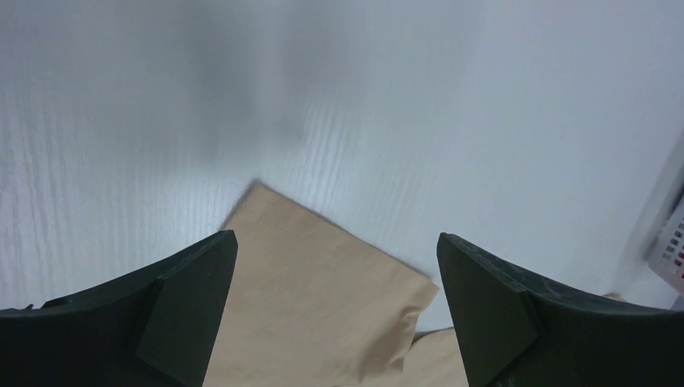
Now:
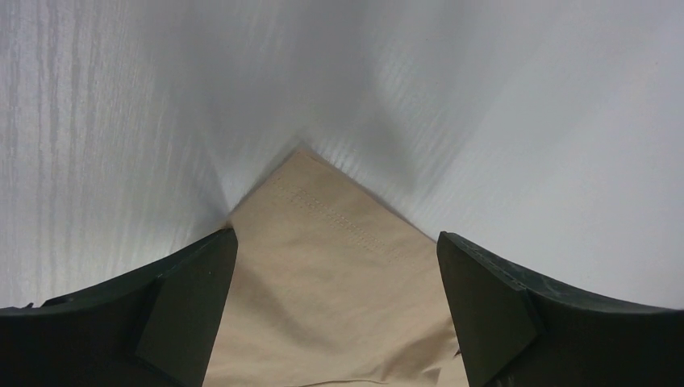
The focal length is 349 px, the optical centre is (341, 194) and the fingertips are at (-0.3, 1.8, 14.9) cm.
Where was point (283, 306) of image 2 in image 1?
[259, 312]
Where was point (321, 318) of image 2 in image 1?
[292, 321]
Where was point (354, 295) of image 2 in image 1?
[317, 299]
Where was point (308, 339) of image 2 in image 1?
[280, 338]
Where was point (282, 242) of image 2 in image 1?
[253, 257]
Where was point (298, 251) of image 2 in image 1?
[267, 263]
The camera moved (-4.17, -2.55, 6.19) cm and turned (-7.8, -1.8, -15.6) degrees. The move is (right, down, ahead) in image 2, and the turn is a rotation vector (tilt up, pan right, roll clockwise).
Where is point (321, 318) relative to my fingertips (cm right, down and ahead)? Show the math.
In image 1: (292, 321)
Lens distortion: small
Without the rotation = (292, 321) rotated by (7.8, 1.8, 15.6) degrees = (280, 254)
Disparity in y = 254 − 318 = -64 px
Pixels from centre = 254 − 194 = 60 px
Depth = (focal length × move down − pixels from centre × move ahead) / disparity = (349 × (-2.55) − 60 × 6.19) / (-64) = (-889.95 − 371.4) / (-64) = -1261.35 / (-64) = 19.7 cm
Right of the camera = (x − centre x) × depth / focal length = (321 − 341) × 19.7 / 349 = -1.1 cm
Down from the camera = (y − centre y) × depth / focal length = (318 − 194) × 19.7 / 349 = 7.0 cm
From the fingertips = (right, down, depth) − fingertips = (-1.1, 7.0, 19.7) − (-0.3, 1.8, 14.9) = (-0.8, 5.2, 4.8) cm
Between the fingers? no
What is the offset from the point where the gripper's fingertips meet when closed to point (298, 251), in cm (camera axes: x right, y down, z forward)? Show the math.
In image 1: (267, 263)
Lens distortion: small
Without the rotation = (267, 263) rotated by (7.8, 1.8, 15.6) degrees = (270, 195)
Disparity in y = 195 − 251 = -56 px
Pixels from centre = 195 − 194 = 1 px
Depth = (focal length × move down − pixels from centre × move ahead) / disparity = (349 × (-2.55) − 1 × 6.19) / (-56) = (-889.95 − 6.19) / (-56) = -896.14 / (-56) = 16.0 cm
Right of the camera = (x − centre x) × depth / focal length = (298 − 341) × 16.0 / 349 = -2.0 cm
Down from the camera = (y − centre y) × depth / focal length = (251 − 194) × 16.0 / 349 = 2.6 cm
From the fingertips = (right, down, depth) − fingertips = (-2.0, 2.6, 16.0) − (-0.3, 1.8, 14.9) = (-1.7, 0.8, 1.1) cm
Between the fingers? maybe
